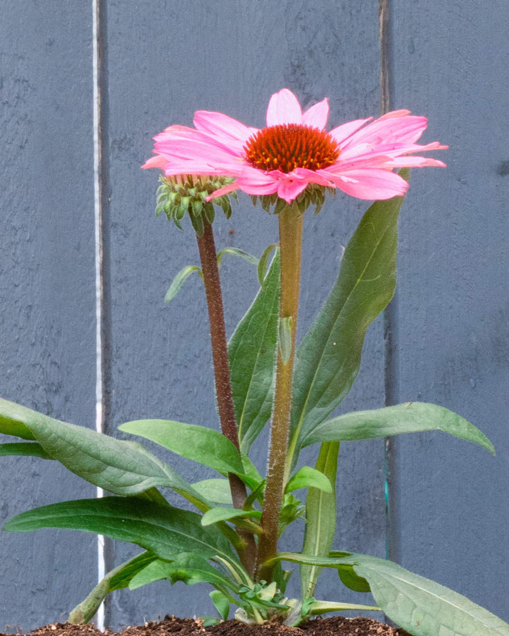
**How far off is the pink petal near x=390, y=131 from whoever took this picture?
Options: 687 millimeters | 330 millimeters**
330 millimeters

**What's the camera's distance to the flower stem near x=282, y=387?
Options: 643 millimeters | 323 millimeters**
323 millimeters

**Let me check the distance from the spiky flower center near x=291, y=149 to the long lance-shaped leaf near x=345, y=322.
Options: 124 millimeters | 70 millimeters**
70 millimeters

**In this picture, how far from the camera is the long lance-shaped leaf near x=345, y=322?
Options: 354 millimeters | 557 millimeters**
354 millimeters

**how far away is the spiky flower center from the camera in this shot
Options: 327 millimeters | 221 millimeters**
327 millimeters

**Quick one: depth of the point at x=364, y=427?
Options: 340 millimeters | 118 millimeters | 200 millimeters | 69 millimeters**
340 millimeters

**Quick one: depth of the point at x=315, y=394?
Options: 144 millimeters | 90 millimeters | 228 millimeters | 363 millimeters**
363 millimeters

